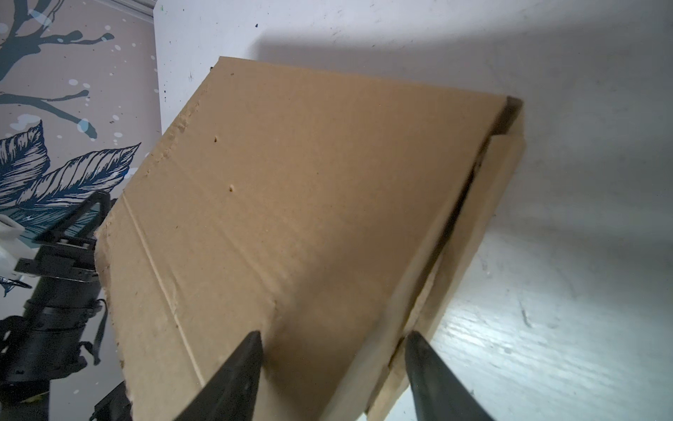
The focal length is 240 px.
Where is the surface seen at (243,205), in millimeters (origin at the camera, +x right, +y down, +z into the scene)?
(-53, -3, 135)

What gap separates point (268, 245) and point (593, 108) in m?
0.160

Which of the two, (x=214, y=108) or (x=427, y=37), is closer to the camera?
(x=427, y=37)

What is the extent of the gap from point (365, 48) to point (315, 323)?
182 mm

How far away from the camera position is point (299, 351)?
9.3 cm

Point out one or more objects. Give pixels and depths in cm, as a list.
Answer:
- box (308, 200): 11.3 cm

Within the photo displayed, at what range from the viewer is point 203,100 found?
209 mm

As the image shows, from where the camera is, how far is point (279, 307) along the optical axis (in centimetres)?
10.4

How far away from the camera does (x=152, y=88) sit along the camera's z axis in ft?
2.056

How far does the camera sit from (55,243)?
264 mm

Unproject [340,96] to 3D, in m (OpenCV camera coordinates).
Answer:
(0.002, -0.056, 0.125)

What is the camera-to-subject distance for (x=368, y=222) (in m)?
0.097

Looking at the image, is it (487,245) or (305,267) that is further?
(487,245)

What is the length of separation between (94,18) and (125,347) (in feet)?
2.488

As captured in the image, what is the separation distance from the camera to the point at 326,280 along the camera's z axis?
0.319 feet

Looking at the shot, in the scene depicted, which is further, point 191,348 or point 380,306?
point 191,348

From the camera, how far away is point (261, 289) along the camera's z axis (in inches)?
4.37

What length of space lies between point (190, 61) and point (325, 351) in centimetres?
52.4
